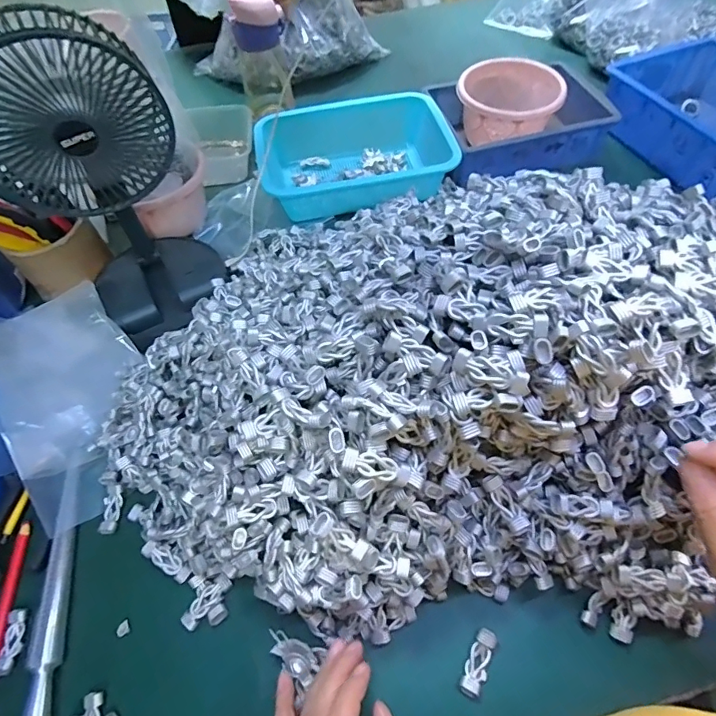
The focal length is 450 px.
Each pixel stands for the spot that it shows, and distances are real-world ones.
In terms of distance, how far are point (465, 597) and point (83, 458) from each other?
1.268 feet

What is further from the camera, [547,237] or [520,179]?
[520,179]

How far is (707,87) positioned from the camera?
0.72 metres

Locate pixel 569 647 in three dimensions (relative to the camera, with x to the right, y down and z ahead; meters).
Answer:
(0.165, 0.226, 0.350)

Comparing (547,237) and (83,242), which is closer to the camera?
(547,237)

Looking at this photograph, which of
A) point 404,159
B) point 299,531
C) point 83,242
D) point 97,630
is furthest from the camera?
point 404,159

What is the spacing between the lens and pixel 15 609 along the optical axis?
0.38 metres

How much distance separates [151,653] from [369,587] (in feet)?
0.62

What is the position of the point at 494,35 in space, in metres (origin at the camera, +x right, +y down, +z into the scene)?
(0.272, -0.643, 0.896)

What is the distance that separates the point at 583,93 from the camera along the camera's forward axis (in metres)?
0.66

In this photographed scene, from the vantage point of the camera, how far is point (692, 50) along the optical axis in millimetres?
711

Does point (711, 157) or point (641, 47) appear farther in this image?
point (641, 47)

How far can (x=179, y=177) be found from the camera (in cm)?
57.4

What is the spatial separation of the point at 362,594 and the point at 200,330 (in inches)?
10.67

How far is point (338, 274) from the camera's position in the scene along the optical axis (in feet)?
1.26

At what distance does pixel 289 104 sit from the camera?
75.2 centimetres

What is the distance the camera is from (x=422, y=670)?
0.34 meters

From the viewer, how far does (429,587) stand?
363 mm

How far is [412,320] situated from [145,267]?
1.358ft

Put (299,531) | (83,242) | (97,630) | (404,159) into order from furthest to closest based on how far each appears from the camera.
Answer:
1. (404,159)
2. (83,242)
3. (97,630)
4. (299,531)

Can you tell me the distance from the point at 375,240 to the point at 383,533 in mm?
236

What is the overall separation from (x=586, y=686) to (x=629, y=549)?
4.18 inches

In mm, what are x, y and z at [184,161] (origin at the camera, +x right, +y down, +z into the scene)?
(-222, -252, 576)
